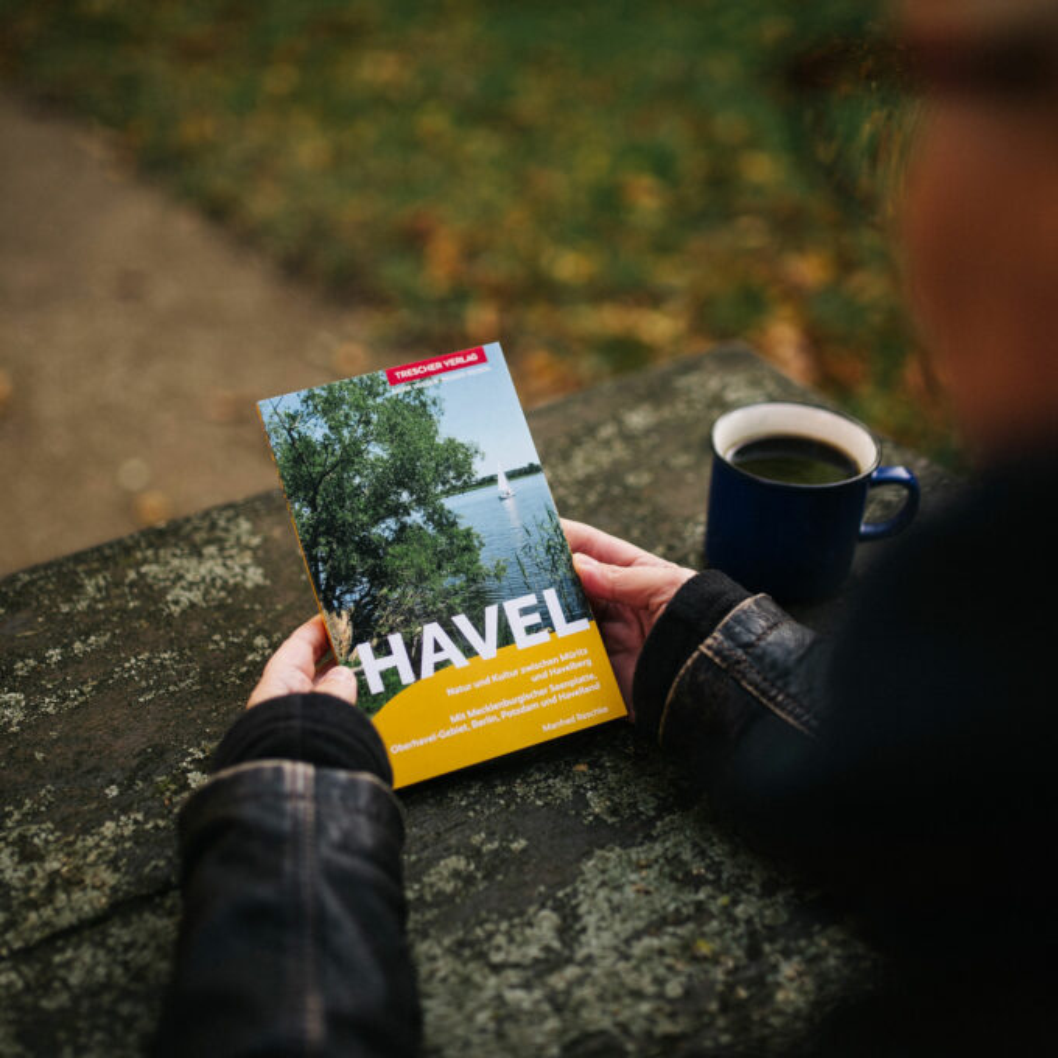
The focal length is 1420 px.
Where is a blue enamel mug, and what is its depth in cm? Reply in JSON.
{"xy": [792, 511], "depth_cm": 74.7}
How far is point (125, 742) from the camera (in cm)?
72.6
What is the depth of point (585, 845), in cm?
67.3
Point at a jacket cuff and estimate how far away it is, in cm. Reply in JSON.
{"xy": [305, 736], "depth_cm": 63.8}
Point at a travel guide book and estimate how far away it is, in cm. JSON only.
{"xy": [439, 562], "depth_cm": 73.4}
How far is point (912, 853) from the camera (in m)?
0.587
